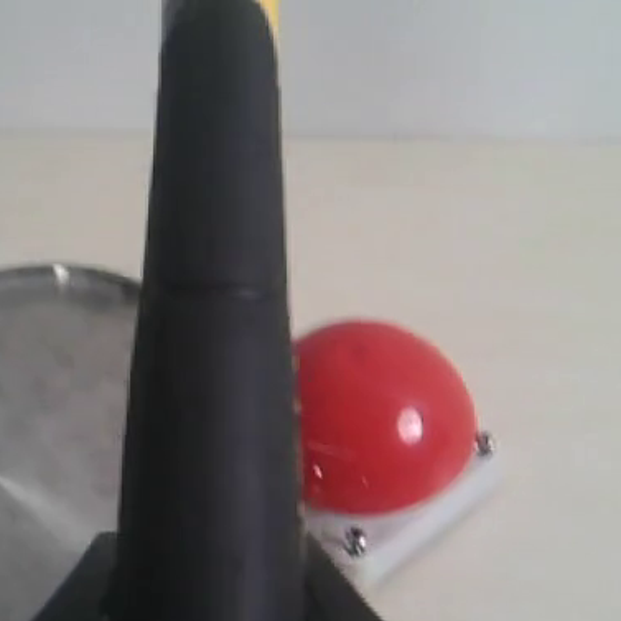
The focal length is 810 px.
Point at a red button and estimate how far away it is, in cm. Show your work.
Pixel: (387, 407)
Opposite edges: (383, 323), (393, 509)
Span in the image = √((393 - 383)² + (509 - 323)²) = 186 px
Real span ≈ 7.5 cm
Distance from the camera = focal length × real span / span in the image = 810 × 7.5 / 186 = 32.7 cm
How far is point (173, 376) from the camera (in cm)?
9.0
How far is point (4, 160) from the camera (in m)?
0.584
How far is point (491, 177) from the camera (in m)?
0.475
